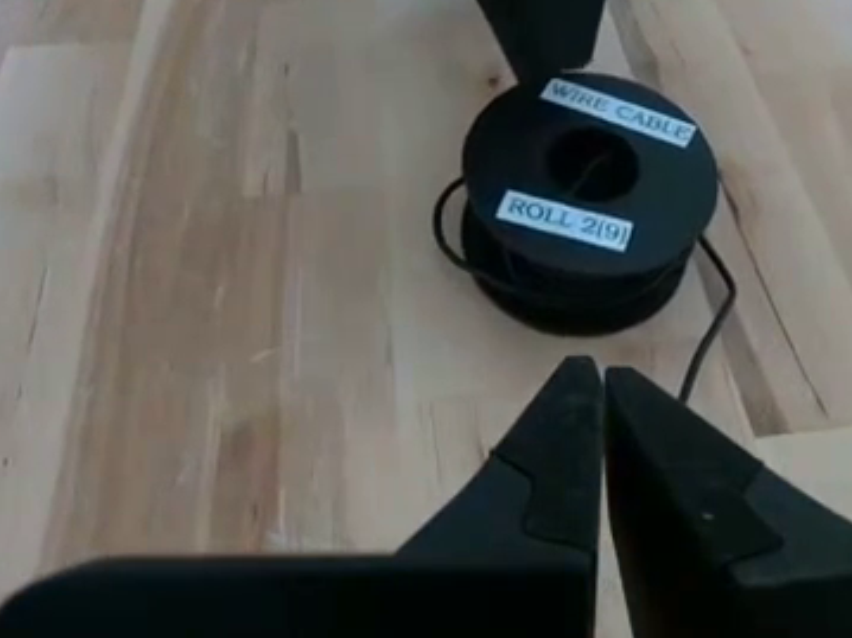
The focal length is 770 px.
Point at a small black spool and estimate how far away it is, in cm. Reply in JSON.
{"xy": [551, 152], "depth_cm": 20.4}
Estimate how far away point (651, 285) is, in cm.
20.2
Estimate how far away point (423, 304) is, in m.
0.216
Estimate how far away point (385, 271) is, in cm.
22.2
